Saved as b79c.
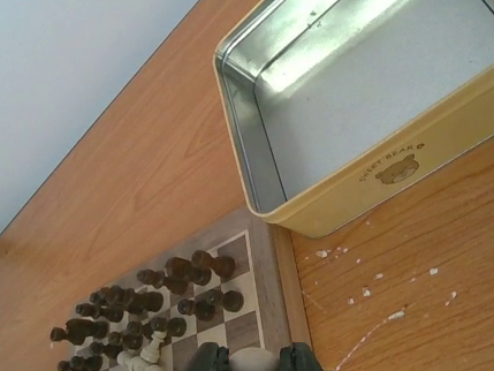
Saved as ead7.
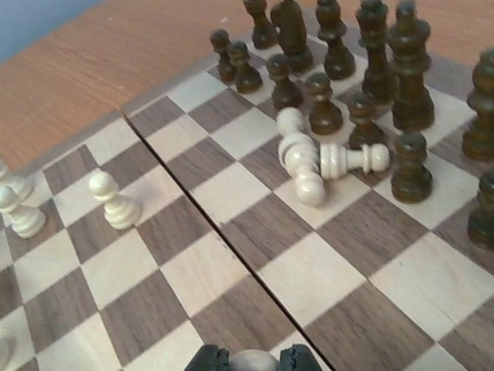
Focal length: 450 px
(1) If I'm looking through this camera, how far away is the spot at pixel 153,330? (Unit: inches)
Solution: about 6.5 in
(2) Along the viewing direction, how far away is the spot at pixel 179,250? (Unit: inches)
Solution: about 7.5 in
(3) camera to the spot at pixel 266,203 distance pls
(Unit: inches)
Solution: about 7.6 in
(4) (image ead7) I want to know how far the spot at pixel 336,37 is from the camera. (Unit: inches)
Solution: about 8.9 in
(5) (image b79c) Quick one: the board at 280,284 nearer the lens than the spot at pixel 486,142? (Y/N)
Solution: N
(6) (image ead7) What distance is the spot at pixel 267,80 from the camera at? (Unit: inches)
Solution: about 10.3 in
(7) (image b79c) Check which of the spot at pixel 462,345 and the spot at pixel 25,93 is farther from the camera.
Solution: the spot at pixel 25,93
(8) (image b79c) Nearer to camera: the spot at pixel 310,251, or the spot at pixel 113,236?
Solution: the spot at pixel 310,251
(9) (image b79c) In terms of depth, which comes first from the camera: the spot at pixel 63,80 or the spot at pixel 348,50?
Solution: the spot at pixel 348,50
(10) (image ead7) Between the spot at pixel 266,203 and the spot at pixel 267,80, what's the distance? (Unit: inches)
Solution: about 3.8 in
